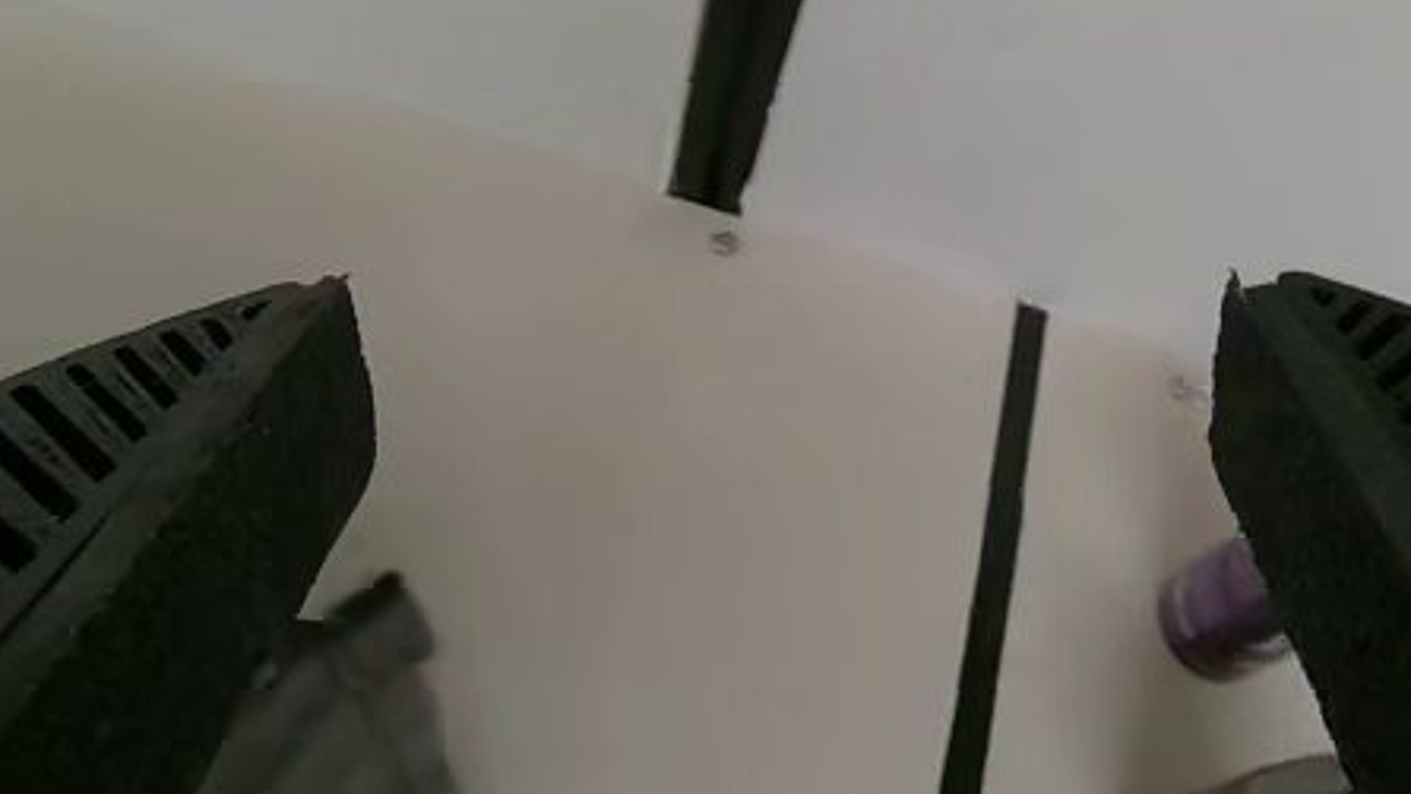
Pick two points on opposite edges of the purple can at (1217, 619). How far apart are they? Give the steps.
Physical size: about 5.6 cm
Opposite edges: (1193, 562), (1242, 676)
Size in pixels = sqrt((1242 - 1193)^2 + (676 - 562)^2) = 124 px
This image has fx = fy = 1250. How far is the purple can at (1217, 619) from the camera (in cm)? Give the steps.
Depth = focal length * physical size / size in pixels = 1250 * 5.6 / 124 = 56.5 cm
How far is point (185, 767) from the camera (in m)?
0.082
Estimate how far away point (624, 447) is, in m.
0.580
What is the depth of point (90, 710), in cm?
7.1
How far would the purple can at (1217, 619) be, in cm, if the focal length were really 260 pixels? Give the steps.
Depth = focal length * physical size / size in pixels = 260 * 5.6 / 124 = 11.7 cm
